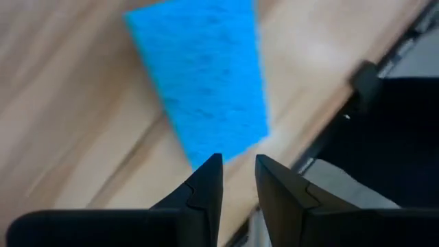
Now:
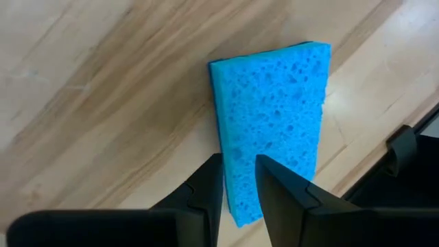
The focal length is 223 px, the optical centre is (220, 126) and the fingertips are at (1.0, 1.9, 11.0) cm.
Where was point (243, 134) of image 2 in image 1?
[177, 82]
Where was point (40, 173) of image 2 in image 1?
out of view
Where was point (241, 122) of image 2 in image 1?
[171, 70]
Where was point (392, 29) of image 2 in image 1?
out of view
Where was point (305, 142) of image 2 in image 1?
[250, 86]
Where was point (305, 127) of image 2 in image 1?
[246, 72]
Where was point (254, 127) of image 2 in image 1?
[187, 75]
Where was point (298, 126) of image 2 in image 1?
[237, 71]
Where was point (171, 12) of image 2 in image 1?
out of view
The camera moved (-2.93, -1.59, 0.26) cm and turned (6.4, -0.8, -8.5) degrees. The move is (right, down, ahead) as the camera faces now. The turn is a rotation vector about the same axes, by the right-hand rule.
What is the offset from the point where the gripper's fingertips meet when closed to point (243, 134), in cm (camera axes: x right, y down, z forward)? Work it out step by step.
In image 1: (177, 82)
Lens distortion: small
Without the rotation = (177, 82) rotated by (-6.4, 0.8, 8.5) degrees = (186, 102)
Parallax in x = 186 − 243 = -57 px
Pixels from centre = 186 − 220 = -34 px
Depth = (focal length × move right − pixels from centre × move ahead) / parallax = (223 × (-2.93) − (-34) × 0.26) / (-57) = (-653.39 − (-8.84)) / (-57) = -644.55 / (-57) = 11.3 cm
Right of the camera = (x − centre x) × depth / focal length = (243 − 220) × 11.3 / 223 = 1.2 cm
Down from the camera = (y − centre y) × depth / focal length = (134 − 126) × 11.3 / 223 = 0.4 cm
Offset = (right, down, depth) − fingertips = (1.2, 0.4, 11.3) − (1.0, 1.9, 11.0) = (0.2, -1.5, 0.3) cm
Is that point where the fingertips would close? maybe
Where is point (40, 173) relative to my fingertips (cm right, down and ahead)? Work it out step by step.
In image 1: out of view, so can't triangulate
Estimated depth ≈ 9.5 cm
Right of the camera = (x − centre x) × depth / focal length = (40 − 220) × 9.5 / 223 = -7.7 cm
Down from the camera = (y − centre y) × depth / focal length = (173 − 126) × 9.5 / 223 = 2.0 cm
Offset = (right, down, depth) − fingertips = (-7.7, 2.0, 9.5) − (1.0, 1.9, 11.0) = (-8.7, 0.1, -1.5) cm
Is that point where the fingertips would close? no
